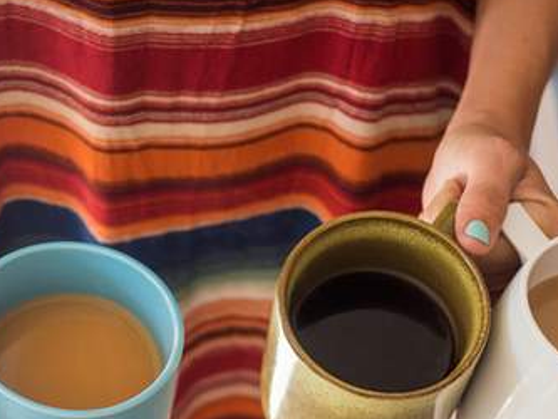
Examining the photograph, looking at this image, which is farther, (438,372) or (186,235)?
(186,235)

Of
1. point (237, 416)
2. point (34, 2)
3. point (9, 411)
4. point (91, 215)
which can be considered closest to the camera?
point (9, 411)

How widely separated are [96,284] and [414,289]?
0.17 metres

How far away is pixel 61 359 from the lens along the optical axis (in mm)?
594

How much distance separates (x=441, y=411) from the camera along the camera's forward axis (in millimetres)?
536

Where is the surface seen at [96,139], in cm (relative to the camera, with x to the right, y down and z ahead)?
(-11, -4, 66)

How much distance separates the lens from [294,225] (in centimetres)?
77

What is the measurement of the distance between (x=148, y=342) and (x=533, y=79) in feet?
0.91

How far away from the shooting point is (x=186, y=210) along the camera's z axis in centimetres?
73

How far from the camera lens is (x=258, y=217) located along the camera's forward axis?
0.76m

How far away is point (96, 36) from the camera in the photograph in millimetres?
611

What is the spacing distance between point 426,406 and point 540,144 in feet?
3.60

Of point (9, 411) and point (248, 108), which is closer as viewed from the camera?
point (9, 411)

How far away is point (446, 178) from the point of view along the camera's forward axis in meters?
0.61

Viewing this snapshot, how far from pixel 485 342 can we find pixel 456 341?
4 centimetres

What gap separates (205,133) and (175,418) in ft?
1.03

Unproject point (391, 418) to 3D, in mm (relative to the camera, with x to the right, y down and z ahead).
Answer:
(51, 95, 510)

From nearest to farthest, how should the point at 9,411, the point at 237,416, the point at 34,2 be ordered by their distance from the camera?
the point at 9,411, the point at 34,2, the point at 237,416

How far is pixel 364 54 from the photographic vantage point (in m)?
0.65

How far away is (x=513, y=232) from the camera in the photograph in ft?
1.92

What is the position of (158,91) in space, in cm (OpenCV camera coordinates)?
(-7, -7, 65)

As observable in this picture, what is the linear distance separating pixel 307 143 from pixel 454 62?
10cm
